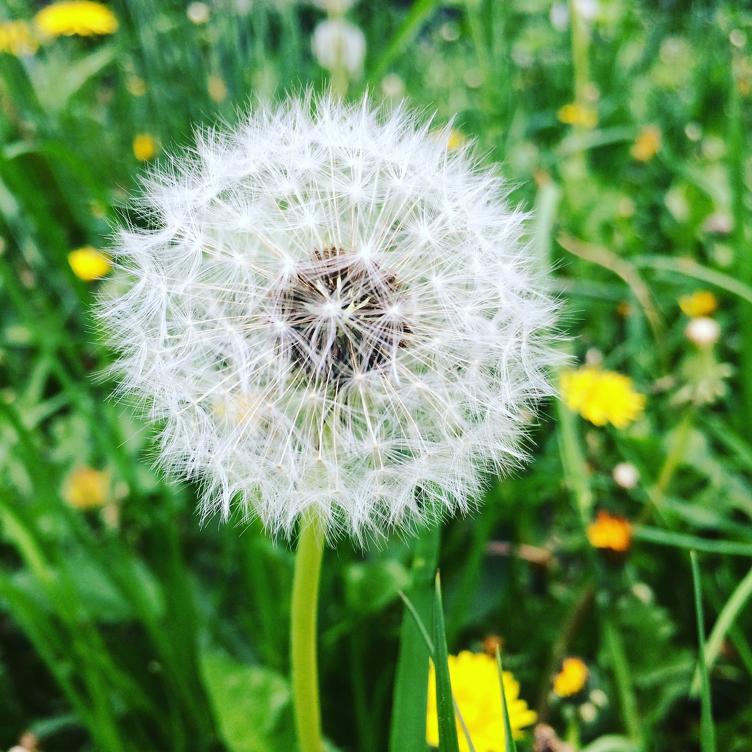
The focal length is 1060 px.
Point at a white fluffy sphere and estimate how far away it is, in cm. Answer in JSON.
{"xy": [332, 320], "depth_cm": 10.7}
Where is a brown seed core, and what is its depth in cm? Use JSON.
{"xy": [341, 316], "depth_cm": 10.8}
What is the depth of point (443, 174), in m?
0.121
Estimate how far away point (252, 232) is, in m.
0.119
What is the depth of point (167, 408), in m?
0.111
